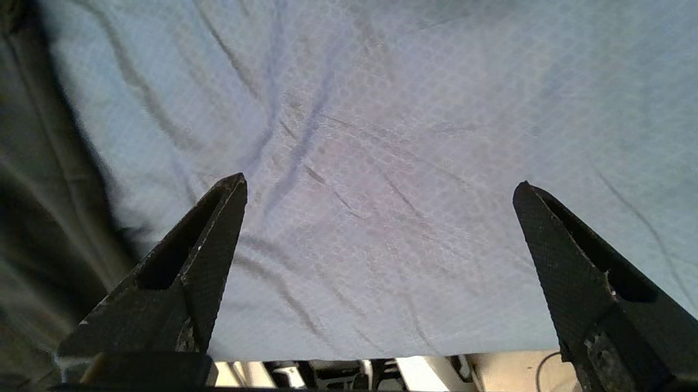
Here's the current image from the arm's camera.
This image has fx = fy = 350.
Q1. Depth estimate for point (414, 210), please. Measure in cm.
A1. 26.1 cm

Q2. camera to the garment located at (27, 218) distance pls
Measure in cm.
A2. 34.1 cm

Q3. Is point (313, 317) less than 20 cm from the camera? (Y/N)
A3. N

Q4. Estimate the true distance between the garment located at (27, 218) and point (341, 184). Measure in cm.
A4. 32.1 cm

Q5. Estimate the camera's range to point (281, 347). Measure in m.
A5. 0.354 m

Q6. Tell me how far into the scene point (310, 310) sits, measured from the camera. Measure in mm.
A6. 322 mm

